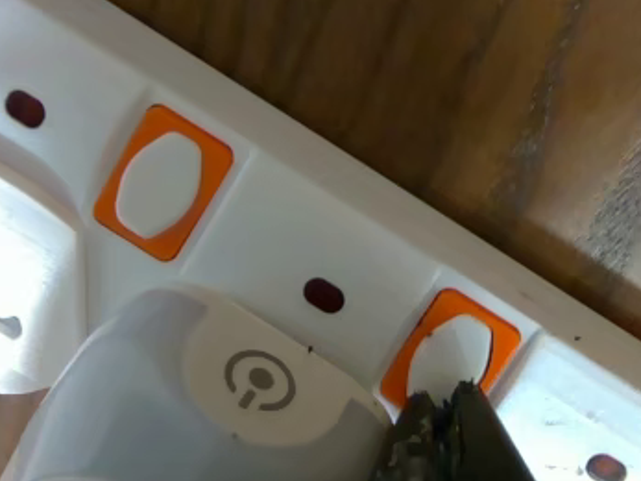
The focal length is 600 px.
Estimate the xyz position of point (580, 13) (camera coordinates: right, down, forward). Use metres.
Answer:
(0.041, -0.036, 0.088)

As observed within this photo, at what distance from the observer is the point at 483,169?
104 mm

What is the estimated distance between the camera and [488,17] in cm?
9.3

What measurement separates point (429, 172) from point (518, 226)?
19mm

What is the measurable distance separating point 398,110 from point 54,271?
2.45 inches

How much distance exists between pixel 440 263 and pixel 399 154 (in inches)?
0.95

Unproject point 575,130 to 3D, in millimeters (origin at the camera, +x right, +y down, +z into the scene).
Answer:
(43, -19, 95)

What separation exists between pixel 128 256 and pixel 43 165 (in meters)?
0.019

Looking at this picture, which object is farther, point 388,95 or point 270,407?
point 388,95

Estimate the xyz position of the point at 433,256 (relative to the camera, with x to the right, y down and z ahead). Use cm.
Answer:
(1.8, 0.2, 9.4)

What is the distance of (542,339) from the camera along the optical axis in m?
0.092

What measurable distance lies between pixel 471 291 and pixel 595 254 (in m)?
0.028

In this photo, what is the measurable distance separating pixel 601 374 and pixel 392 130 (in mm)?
55

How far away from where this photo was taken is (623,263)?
10.2cm

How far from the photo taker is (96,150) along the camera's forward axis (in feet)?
0.325

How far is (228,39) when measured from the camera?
110mm

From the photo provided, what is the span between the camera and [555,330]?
0.094m

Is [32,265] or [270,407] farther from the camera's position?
[32,265]

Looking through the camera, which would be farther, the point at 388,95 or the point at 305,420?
the point at 388,95

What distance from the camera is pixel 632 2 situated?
8.4 centimetres

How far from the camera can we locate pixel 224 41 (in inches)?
4.34
